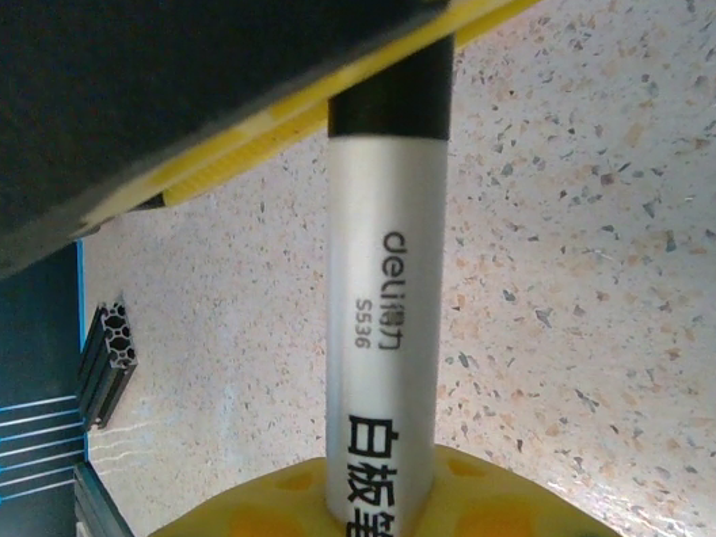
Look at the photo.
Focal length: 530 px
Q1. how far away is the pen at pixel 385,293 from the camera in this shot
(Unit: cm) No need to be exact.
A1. 6 centimeters

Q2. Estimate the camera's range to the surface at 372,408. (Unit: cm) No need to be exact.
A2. 6 centimeters

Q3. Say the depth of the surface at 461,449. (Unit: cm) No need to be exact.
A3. 16 centimeters

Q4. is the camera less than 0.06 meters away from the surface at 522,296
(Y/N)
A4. N

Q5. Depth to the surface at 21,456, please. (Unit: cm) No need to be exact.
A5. 63 centimeters

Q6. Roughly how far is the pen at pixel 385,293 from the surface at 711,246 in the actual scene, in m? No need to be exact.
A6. 0.09 meters

